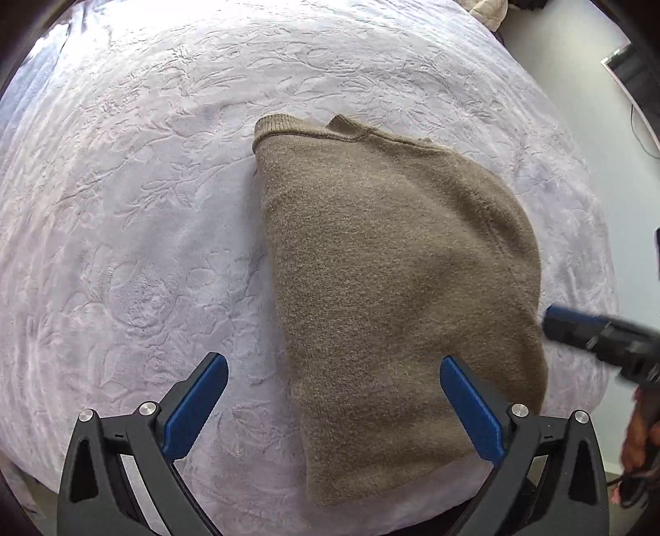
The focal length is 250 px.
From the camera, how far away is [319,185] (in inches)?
5.01

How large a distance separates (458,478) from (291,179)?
25.0 cm

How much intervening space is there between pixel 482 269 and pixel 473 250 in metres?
0.012

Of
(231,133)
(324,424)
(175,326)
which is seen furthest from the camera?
(231,133)

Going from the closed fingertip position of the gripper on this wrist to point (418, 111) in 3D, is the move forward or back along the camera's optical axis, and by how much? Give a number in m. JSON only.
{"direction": "forward", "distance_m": 0.075}

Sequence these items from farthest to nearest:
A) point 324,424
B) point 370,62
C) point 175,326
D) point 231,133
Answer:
point 370,62
point 231,133
point 175,326
point 324,424

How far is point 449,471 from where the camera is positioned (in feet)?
0.457

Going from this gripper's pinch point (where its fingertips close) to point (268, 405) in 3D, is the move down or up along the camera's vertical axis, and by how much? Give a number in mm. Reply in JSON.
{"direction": "down", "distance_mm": 39}

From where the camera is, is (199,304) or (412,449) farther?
(199,304)

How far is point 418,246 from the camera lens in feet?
0.415

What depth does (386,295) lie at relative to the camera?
4.47 inches

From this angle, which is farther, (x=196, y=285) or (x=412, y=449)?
(x=196, y=285)

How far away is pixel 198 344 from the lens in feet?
0.435

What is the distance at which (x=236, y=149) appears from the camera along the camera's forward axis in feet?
0.532

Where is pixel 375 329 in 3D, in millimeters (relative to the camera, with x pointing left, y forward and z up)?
(-19, 108, -22)

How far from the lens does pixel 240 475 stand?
11.7cm

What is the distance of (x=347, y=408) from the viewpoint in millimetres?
97

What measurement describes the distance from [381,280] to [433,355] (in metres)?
0.047

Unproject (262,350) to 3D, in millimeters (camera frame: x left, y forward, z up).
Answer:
(40, 138, -41)

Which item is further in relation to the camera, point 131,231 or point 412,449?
point 131,231

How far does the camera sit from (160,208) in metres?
0.143

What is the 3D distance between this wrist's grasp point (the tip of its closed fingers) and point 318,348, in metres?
0.027

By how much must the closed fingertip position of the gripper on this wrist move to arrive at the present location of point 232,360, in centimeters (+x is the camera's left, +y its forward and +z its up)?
(5.8, 0.4, -1.3)

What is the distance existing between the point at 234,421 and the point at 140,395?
0.067 m

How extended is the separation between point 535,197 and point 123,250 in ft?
1.356

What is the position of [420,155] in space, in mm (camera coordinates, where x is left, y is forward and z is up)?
(-62, 154, 85)

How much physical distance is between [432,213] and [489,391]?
103 mm
